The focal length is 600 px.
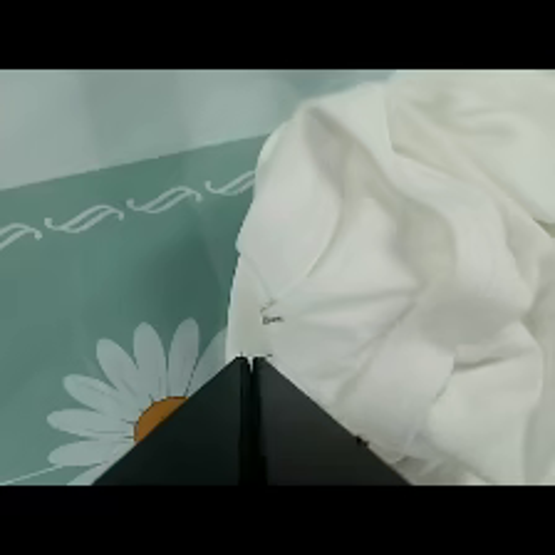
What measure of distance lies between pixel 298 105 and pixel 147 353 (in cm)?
13.3

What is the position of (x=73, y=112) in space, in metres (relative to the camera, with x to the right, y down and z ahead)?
(-0.074, -0.069, 0.236)

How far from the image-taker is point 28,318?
0.26 metres

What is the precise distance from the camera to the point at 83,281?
0.26m

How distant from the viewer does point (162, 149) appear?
25.1 cm

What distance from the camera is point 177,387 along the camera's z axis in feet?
0.95

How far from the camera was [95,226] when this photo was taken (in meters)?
0.25

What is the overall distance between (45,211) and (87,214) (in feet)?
0.06

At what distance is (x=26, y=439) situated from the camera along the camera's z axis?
27.6 centimetres

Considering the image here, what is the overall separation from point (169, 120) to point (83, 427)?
148mm

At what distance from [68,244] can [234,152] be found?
3.21 inches

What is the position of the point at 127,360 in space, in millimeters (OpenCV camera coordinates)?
(-61, 34, 279)

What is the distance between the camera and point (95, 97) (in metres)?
0.24

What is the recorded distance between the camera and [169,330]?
280mm

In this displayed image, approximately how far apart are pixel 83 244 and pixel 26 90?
2.54 inches

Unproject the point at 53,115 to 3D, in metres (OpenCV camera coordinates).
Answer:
(-0.081, -0.068, 0.234)

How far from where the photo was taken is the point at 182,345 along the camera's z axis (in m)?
0.28

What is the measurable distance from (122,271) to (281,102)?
0.10m

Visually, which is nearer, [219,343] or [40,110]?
[40,110]
